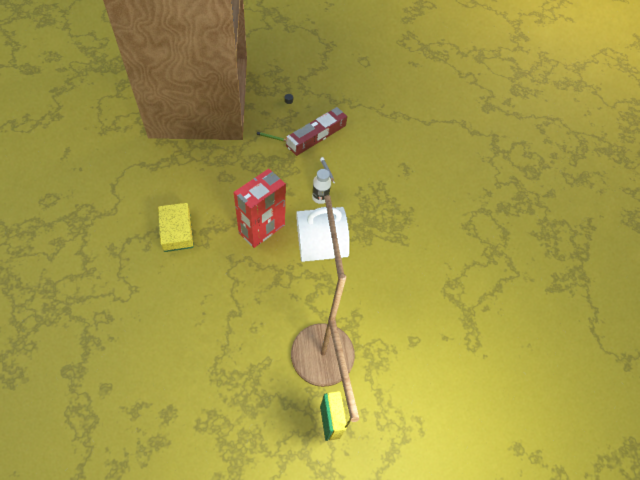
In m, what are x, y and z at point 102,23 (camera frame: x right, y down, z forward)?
(-0.682, -0.678, 1.527)

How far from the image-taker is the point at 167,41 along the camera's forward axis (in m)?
1.051

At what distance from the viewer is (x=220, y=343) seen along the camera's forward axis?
40.46 inches

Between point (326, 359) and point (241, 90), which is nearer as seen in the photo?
point (326, 359)

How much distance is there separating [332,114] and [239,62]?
0.356 meters

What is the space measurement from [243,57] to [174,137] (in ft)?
1.183

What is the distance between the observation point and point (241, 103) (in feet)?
4.522

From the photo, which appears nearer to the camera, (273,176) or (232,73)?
(273,176)

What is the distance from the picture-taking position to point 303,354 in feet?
3.329

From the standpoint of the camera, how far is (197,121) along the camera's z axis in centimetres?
125.6

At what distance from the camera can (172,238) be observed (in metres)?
1.105

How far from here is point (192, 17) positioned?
3.297 feet

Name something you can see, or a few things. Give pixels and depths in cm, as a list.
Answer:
- mug (320, 234): 83.9 cm

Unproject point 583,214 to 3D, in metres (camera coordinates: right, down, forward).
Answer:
(0.691, -0.067, 1.279)

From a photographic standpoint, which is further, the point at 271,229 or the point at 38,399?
the point at 271,229

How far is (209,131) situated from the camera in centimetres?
128.9

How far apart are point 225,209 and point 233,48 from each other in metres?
0.372

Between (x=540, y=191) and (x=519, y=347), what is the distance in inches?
18.17
